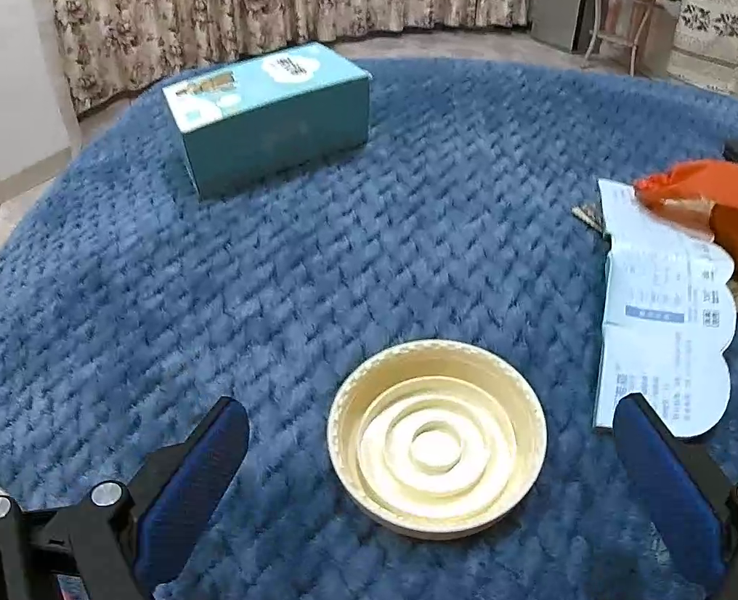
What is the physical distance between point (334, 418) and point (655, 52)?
2.701 meters

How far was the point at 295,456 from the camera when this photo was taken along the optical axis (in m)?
0.131

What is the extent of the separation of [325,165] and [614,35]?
8.595ft

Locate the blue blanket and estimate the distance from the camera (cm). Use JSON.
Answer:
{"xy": [357, 221], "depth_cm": 20.8}

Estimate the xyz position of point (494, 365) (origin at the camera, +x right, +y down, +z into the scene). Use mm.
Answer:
(38, 20, 131)

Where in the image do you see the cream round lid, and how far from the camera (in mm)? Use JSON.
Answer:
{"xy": [436, 440], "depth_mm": 127}

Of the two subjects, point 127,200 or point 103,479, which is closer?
point 103,479

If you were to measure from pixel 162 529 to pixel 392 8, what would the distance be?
2.681 metres

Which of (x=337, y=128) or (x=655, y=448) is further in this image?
(x=337, y=128)

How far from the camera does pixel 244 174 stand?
8.99 inches

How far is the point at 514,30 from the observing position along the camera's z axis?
2.507 m

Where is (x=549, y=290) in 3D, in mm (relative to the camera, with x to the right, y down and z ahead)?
(73, -4, 172)

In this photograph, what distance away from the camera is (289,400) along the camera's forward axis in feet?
0.474

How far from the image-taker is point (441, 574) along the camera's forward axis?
0.103m

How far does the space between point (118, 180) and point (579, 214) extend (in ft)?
0.893

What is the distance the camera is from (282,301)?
17.6 cm

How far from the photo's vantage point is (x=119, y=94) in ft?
5.893

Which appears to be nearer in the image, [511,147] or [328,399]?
[328,399]

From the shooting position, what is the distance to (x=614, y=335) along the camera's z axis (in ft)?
0.445
